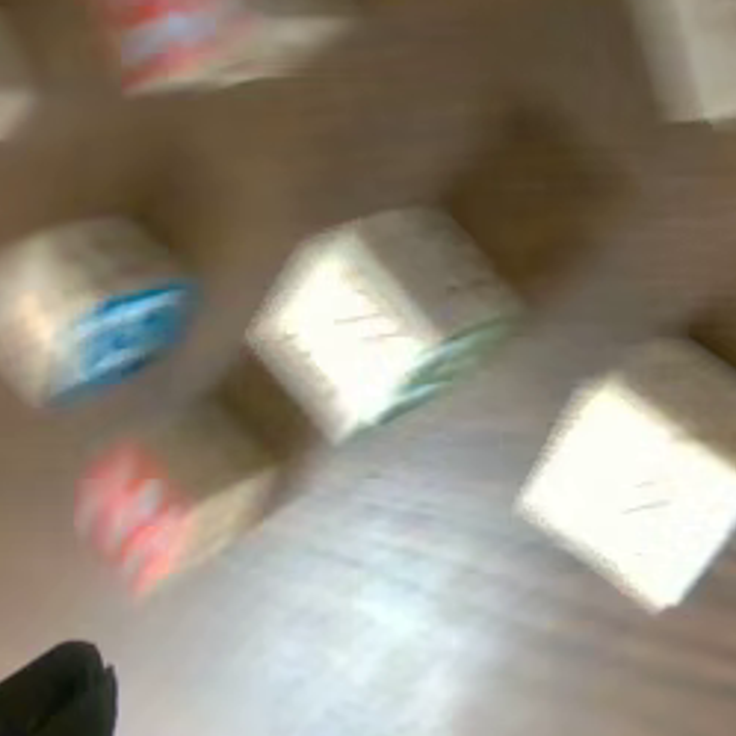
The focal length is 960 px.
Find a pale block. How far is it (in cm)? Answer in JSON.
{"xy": [672, 450], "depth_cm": 15.1}
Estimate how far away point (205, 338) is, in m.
0.26
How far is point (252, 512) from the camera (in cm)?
26.1
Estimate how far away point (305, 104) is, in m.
0.22
